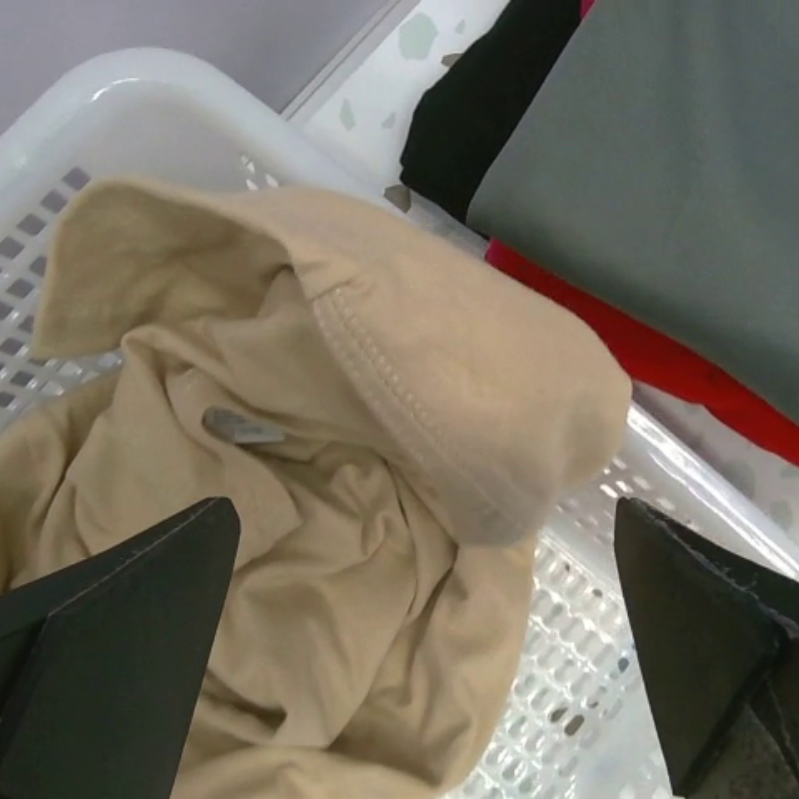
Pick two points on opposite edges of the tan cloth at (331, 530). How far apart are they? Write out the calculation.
True size: about 20.8 cm
Edges: (66, 395), (523, 628)
Apparent size = sqrt((523 - 66)^2 + (628 - 395)^2) = 513 px
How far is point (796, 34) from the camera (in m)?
0.192
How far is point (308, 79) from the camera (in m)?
0.321
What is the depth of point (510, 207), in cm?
20.8
